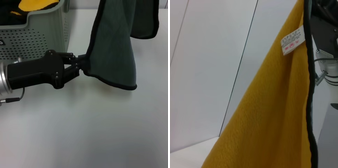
Q1. Is point x=182, y=148 nearer the camera than point x=255, y=32 is? Yes or no?
A1. Yes.

Q2. How much extra depth does point x=231, y=111 have over point x=216, y=63? I need it in meters. A rough figure will do.
A2. 0.17 m.

Q3. Which sits further from the lens, point x=170, y=128 or point x=235, y=50?
A3. Point x=235, y=50.

